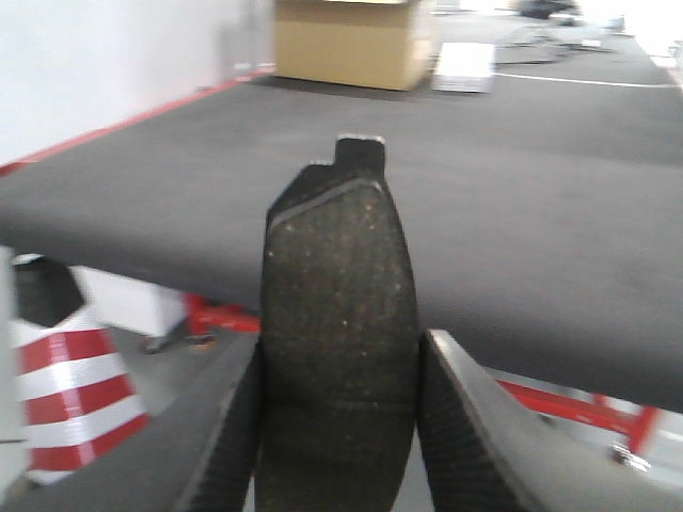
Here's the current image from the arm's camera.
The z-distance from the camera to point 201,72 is 1.5 metres.
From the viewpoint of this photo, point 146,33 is 1.3 metres away.
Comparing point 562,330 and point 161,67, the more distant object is point 161,67.
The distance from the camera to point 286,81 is 1.6 metres.
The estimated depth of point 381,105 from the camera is 1.4 metres.
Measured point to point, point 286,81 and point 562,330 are 1.3 metres apart.
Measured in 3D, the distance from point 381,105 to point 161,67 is 0.6 metres.
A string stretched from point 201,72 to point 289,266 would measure 1.5 metres.
